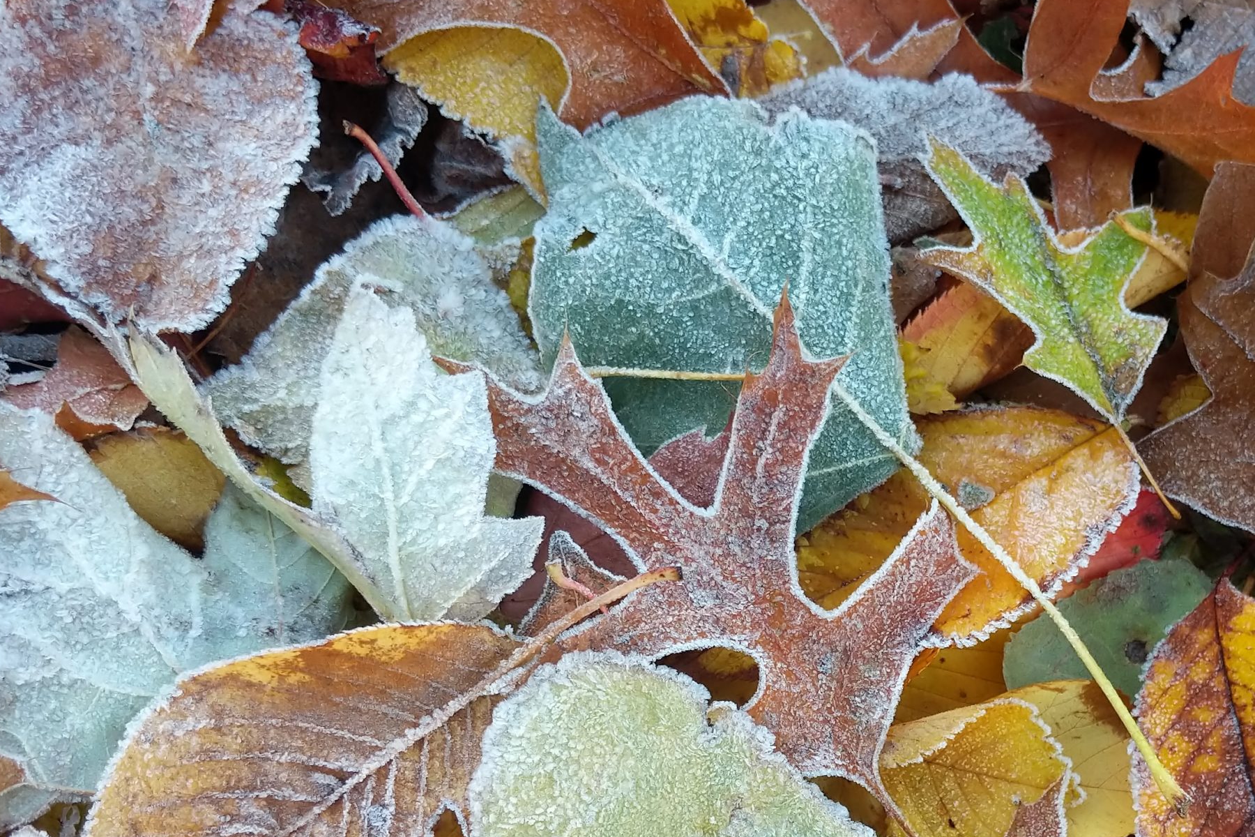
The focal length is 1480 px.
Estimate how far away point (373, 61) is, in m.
0.231
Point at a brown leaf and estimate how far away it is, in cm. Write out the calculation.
Position in the image: (742, 552)
Endpoints: (491, 384), (896, 694)
Size in pixels = √((896 − 491)² + (694 − 384)²) = 510 px
Physical size ≈ 7.3 cm
Depth = focal length × physical size ÷ size in pixels = 1480 × 7.3 ÷ 510 = 21.2 cm
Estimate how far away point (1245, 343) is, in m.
0.226
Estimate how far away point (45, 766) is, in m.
0.207
